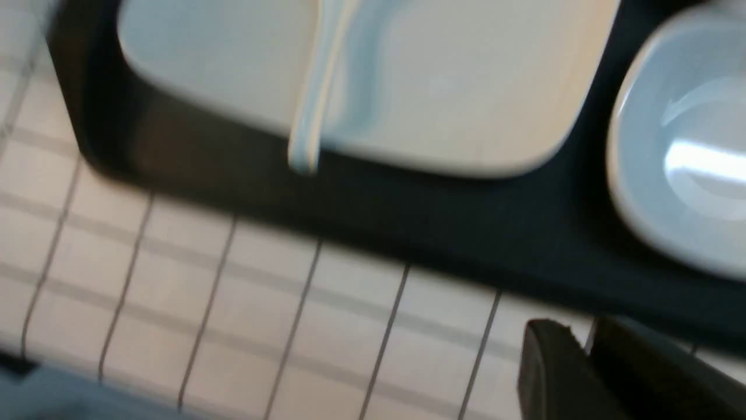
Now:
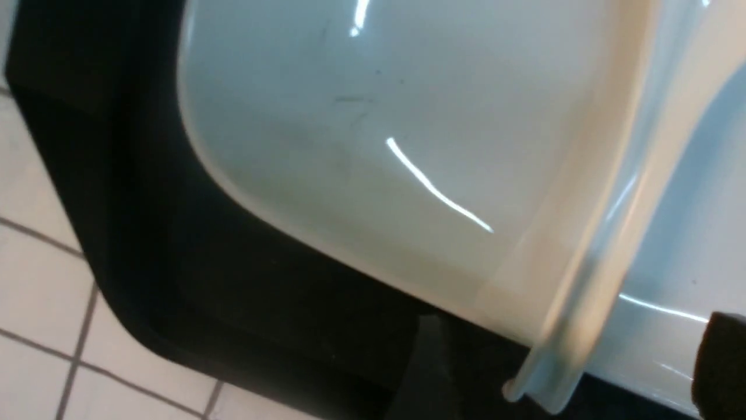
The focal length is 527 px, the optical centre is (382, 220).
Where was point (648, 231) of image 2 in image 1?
[352, 83]
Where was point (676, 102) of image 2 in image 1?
[348, 21]
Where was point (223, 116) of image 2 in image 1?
[140, 58]
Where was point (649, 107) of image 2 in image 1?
[336, 24]
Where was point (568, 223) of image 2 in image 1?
[312, 85]
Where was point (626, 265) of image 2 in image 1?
[341, 98]
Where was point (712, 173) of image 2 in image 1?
[375, 51]
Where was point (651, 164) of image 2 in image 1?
[343, 49]
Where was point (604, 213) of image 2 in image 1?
[326, 75]
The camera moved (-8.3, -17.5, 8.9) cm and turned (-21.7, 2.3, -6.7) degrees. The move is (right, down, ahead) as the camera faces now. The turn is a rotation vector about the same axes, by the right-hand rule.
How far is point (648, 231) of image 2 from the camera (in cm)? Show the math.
Match in image 1: (352, 83)
Lens distortion: small
With the camera's turn undone = (352, 83) rotated by (21.7, -2.3, 6.7) degrees = (355, -172)
Shift in y = -172 - 231 = -403 px
Pixels from centre = -172 - 220 = -392 px
Depth = (focal length * move down - pixels from centre * move ahead) / shift = (527 * (-17.5) - (-392) * 8.9) / (-403) = (-9222.5 - (-3488.8)) / (-403) = -5733.7 / (-403) = 14.2 cm
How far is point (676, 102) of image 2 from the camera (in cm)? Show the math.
Match in image 1: (348, 21)
Lens distortion: small
With the camera's turn undone = (348, 21) rotated by (21.7, -2.3, 6.7) degrees = (358, -267)
Shift in y = -267 - 102 = -369 px
Pixels from centre = -267 - 220 = -487 px
Depth = (focal length * move down - pixels from centre * move ahead) / shift = (527 * (-17.5) - (-487) * 8.9) / (-369) = (-9222.5 - (-4334.3)) / (-369) = -4888.2 / (-369) = 13.2 cm
